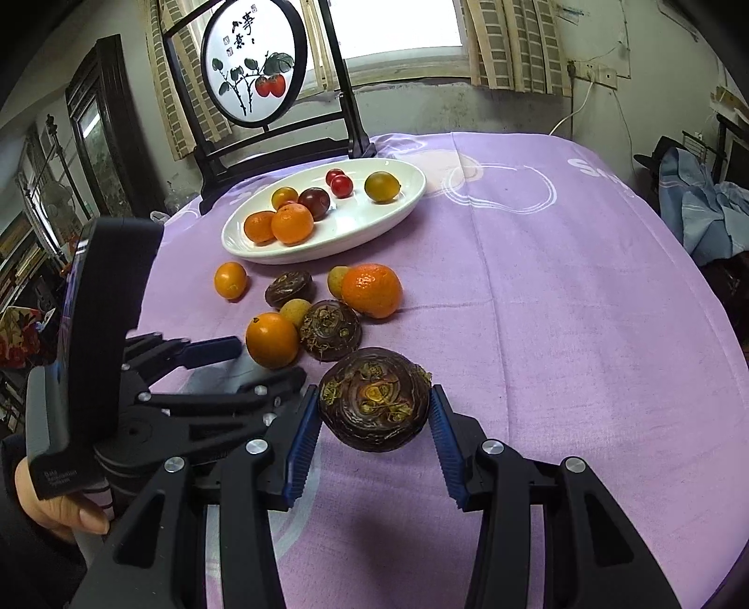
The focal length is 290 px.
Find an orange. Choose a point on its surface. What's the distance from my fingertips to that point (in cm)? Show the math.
Where the fingertips would meet: at (378, 398), depth ≈ 12.9 cm
Orange: at (370, 288), depth ≈ 19.2 cm
Forward = object depth - fingertip depth = 19.2 - 12.9 = 6.3 cm
Right of the fingertips ≈ -0.5 cm
Down from the fingertips ≈ -5.6 cm
Straight-line distance = √(forward² + right² + down²) = √(6.3² + (-0.5)² + (-5.6)²) = 8.4 cm
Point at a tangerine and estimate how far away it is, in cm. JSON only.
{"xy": [292, 225], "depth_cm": 27.8}
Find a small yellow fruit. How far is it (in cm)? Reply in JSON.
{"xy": [336, 273], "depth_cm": 22.3}
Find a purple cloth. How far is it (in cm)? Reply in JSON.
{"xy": [562, 320], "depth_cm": 17.4}
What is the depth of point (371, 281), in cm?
19.2
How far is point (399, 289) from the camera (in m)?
0.198
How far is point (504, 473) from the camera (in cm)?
6.4
